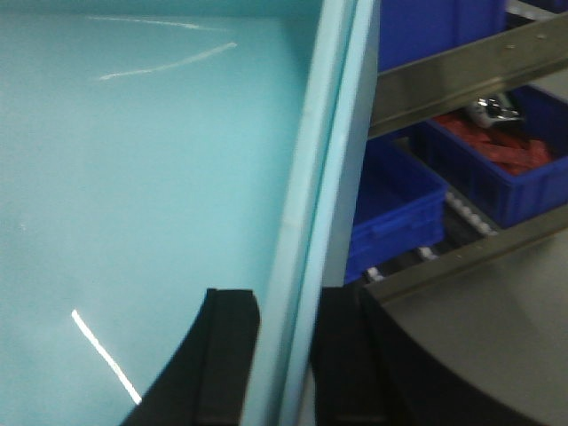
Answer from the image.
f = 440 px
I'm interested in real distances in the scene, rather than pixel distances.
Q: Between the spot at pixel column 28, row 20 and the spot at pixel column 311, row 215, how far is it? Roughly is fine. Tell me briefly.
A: Estimated: 21 cm.
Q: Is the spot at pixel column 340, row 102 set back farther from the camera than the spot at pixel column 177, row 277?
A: Nope.
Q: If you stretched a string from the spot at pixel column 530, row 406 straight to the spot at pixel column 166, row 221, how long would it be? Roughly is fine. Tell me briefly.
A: Best guess: 122 cm.
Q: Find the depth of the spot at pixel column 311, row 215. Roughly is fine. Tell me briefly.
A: 12 cm from the camera.
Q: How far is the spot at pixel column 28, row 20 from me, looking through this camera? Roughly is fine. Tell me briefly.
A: Approximately 24 cm.
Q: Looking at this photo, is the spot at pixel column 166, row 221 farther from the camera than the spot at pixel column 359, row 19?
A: Yep.
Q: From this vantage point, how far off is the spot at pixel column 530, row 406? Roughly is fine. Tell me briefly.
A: Approximately 108 cm.
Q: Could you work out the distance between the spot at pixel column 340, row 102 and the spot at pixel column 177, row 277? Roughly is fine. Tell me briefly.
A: Roughly 10 cm in a straight line.
